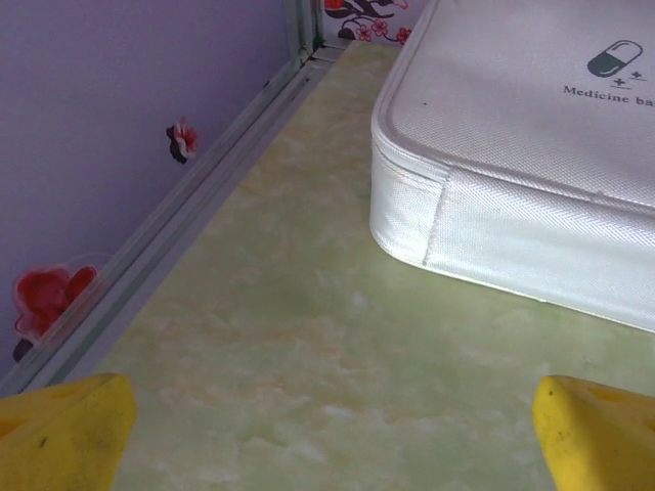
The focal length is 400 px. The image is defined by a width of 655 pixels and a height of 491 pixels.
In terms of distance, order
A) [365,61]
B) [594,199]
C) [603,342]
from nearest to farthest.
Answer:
[594,199] < [603,342] < [365,61]

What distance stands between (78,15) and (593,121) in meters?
0.322

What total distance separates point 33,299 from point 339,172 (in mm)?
251

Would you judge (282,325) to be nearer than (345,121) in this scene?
Yes

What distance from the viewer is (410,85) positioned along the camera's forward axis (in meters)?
0.246

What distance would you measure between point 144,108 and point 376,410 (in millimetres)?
292

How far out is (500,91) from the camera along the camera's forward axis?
0.784 ft

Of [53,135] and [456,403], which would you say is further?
[53,135]

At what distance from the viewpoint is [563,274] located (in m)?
0.227

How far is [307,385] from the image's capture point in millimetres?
235

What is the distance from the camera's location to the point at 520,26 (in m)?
0.275

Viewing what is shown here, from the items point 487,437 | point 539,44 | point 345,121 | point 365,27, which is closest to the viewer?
point 487,437

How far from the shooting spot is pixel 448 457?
0.687 ft

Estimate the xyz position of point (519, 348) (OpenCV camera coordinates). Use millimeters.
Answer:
(116, 62, 242)

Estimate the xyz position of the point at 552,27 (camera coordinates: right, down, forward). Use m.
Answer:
(0.153, -0.149, 0.271)

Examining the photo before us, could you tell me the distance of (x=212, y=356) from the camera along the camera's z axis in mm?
248

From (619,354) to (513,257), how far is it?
8.8 centimetres

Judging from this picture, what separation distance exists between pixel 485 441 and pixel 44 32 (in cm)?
35.0

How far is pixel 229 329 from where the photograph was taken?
258mm

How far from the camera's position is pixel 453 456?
0.688ft

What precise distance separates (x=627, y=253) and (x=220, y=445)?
23.3cm

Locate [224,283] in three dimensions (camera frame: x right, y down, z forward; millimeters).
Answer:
(-71, 27, 279)

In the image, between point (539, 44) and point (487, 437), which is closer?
point (487, 437)
